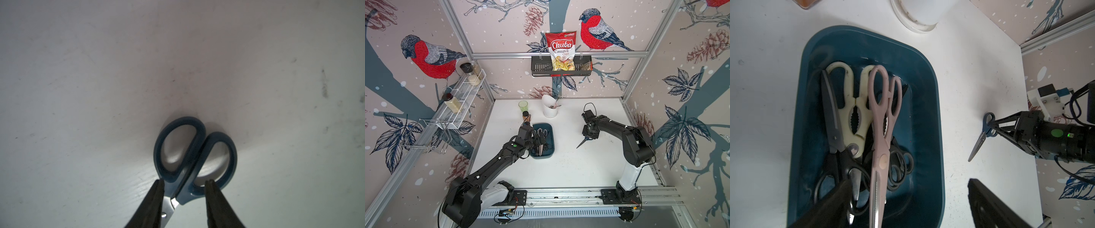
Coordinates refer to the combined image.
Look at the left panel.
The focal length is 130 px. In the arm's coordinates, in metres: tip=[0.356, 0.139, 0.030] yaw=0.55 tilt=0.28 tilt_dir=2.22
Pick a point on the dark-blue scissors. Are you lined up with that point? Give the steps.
Dark-blue scissors: at (195, 148)
Going straight down, the gripper lands at: (183, 173)
Gap right in the picture ~ 0.011 m
Gap up in the picture ~ 0.022 m
Picture right, in the arm's axes = (cos(yaw), sin(yaw)) = (cos(0.55), sin(0.55)) = (0.853, 0.523)
Picture up, in the arm's axes = (-sin(yaw), cos(yaw)) = (-0.523, 0.853)
Move = gap right * picture right + gap up * picture up = 0.011 * (0.853, 0.523) + 0.022 * (-0.523, 0.853) = (-0.002, 0.025) m
Goal = tip + move = (0.356, 0.139) + (-0.002, 0.025) = (0.354, 0.164) m
Length of the move = sqrt((-0.002)**2 + 0.025**2) = 0.025 m
Lined up (within 0.02 m)? 0.025 >= 0.02, so no
